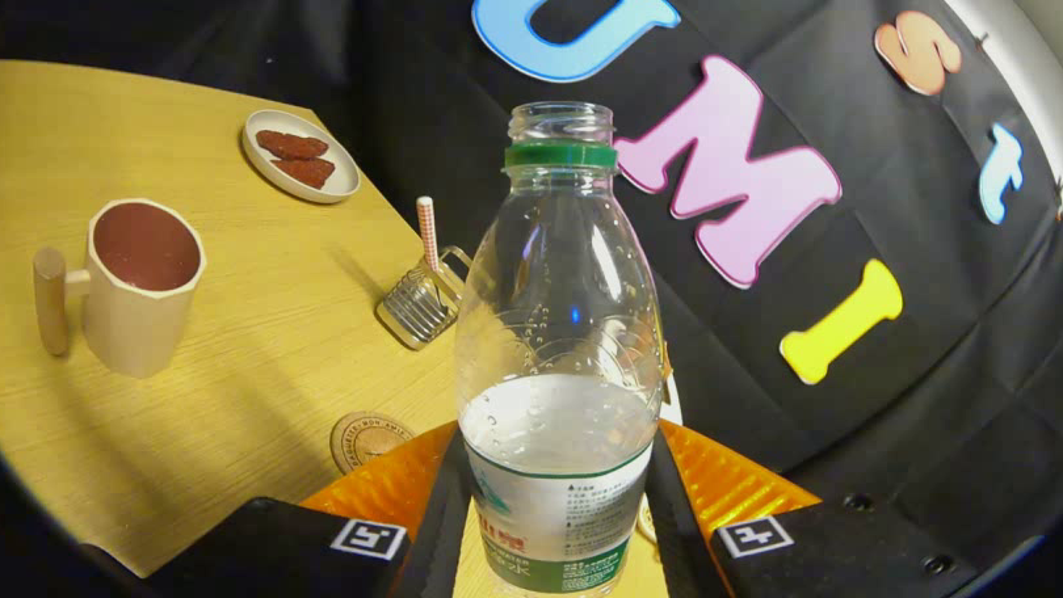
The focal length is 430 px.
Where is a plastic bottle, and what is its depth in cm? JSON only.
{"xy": [559, 324], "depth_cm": 10.0}
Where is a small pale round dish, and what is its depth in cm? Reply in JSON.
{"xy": [273, 121], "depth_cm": 54.9}
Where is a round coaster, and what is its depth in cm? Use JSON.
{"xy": [368, 432], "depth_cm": 29.8}
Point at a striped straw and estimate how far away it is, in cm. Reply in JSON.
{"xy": [425, 202], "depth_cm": 36.8}
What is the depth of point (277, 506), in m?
0.064
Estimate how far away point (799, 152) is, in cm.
64.5
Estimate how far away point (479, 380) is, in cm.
10.4
